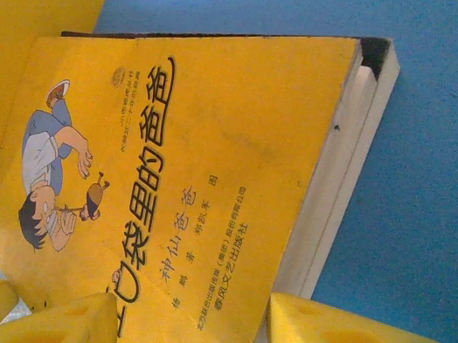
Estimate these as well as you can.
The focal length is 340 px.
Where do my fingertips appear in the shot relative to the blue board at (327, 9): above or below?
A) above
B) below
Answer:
B
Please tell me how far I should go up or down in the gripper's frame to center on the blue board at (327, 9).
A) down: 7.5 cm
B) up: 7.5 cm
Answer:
B
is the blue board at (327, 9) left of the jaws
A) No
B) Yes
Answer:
A
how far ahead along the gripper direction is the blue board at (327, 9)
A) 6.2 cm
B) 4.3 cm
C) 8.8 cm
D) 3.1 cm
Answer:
C
